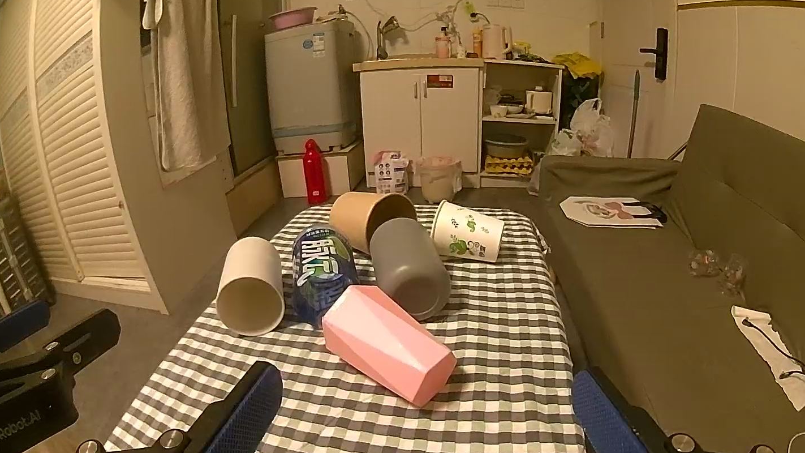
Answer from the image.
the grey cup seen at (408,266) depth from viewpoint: 0.317 meters
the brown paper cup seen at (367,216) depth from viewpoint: 0.394 meters
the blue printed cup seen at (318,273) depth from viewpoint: 0.303 meters
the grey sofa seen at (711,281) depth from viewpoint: 0.704 meters
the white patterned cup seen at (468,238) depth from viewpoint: 0.409 meters
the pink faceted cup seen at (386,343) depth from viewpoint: 0.247 meters
